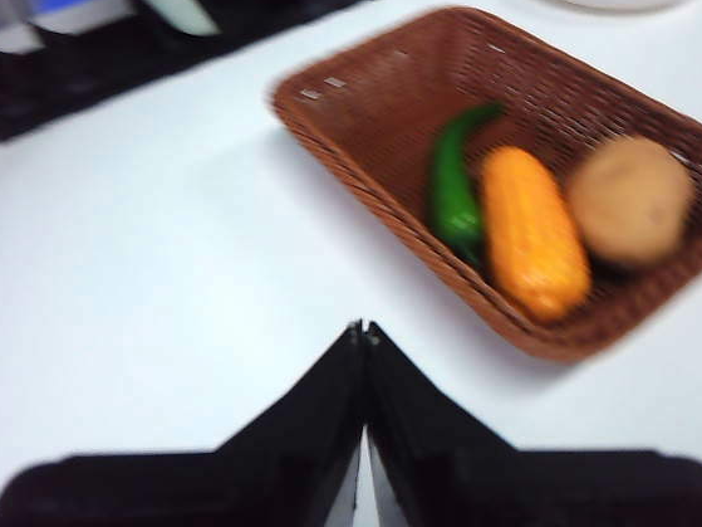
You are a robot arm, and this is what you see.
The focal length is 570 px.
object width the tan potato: 62 mm
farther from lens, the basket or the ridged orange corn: the basket
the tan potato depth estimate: 292 mm
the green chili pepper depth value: 360 mm
